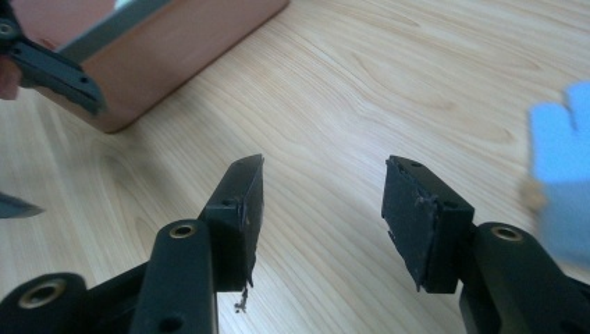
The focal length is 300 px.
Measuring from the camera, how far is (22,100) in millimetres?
361

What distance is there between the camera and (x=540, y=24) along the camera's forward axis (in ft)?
0.768

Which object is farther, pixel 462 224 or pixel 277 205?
pixel 277 205

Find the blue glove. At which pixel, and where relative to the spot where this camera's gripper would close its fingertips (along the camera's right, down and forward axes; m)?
(561, 173), offset (0.142, -0.003, 0.057)

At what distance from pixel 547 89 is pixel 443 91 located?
0.065 m

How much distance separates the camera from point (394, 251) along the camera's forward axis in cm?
18.0

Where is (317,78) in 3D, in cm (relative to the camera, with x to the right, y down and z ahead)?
(2.0, -7.6, 26.3)

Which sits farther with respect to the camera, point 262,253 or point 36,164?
point 36,164

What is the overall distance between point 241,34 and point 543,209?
28.7 centimetres

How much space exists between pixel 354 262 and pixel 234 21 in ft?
0.814

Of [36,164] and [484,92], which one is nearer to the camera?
[484,92]

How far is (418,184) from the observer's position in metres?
0.082

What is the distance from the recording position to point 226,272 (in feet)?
0.251

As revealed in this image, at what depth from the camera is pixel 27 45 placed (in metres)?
0.137

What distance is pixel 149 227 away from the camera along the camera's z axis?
23.1 centimetres

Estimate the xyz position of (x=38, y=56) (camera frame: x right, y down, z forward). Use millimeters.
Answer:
(-116, -50, 136)

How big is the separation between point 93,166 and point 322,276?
23.4 cm

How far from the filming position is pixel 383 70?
25.0cm

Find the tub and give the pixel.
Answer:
(173, 48)
